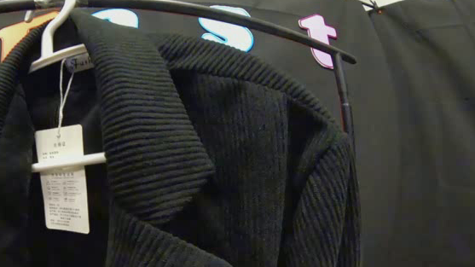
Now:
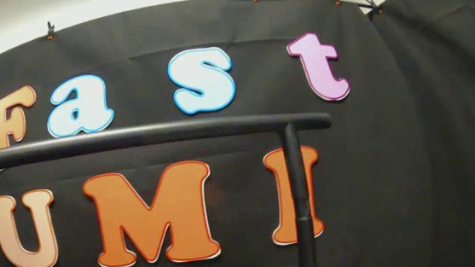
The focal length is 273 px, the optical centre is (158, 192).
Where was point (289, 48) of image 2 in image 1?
[300, 22]
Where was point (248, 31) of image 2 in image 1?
[269, 2]
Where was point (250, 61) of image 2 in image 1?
[267, 24]
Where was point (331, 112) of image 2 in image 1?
[326, 77]
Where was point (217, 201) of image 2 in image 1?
hidden
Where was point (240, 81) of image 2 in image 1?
[257, 37]
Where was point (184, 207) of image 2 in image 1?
hidden
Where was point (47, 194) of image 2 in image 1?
hidden
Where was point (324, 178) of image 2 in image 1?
hidden
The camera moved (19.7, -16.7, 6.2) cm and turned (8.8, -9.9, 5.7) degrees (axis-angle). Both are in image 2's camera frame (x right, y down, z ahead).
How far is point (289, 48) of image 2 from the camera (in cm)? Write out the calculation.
In image 1: (300, 22)
Lens distortion: too large to triangulate
Depth by eye: about 77.0 cm
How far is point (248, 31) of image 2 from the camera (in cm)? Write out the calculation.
In image 1: (269, 2)
Lens distortion: too large to triangulate
Depth by eye: about 79.6 cm
